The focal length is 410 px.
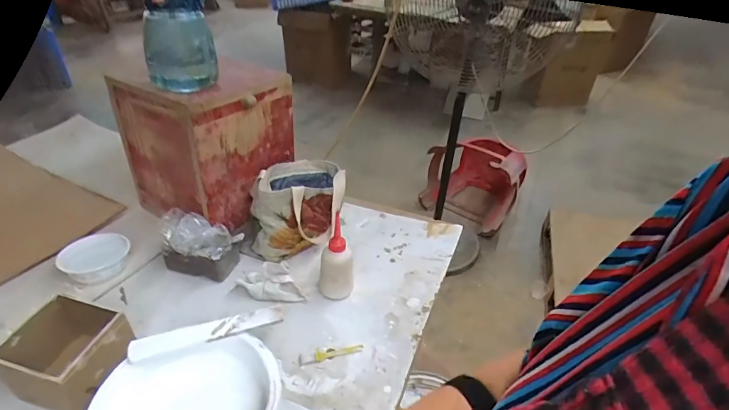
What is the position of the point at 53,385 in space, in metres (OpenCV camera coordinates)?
(-0.383, 0.222, 0.506)

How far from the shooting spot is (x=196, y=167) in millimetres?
739

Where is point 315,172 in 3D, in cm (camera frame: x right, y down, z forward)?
(-10.8, -7.2, 89.8)

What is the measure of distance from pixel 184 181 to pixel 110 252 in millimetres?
183

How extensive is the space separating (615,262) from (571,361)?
0.198ft

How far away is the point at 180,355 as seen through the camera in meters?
0.554

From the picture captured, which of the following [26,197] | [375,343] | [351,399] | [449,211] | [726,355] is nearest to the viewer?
[726,355]

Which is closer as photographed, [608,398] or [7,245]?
[608,398]

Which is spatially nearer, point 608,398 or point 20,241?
point 608,398

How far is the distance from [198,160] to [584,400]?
0.692m

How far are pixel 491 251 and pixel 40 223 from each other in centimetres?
162.1

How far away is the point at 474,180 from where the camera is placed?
230.3 cm

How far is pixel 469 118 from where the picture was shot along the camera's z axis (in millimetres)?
2803

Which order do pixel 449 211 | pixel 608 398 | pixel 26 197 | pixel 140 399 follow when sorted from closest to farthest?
pixel 608 398 → pixel 140 399 → pixel 26 197 → pixel 449 211

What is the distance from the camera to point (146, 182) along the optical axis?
2.815 feet

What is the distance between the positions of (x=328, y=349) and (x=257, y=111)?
1.484 ft

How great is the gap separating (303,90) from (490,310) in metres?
1.747

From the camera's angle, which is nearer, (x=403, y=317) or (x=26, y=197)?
(x=403, y=317)

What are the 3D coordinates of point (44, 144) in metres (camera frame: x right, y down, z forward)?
(-0.964, -0.183, 1.235)

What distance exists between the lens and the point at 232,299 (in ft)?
2.396

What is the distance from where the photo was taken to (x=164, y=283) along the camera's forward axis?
76.8cm

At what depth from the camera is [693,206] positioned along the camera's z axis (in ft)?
0.655

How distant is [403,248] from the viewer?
34.00 inches
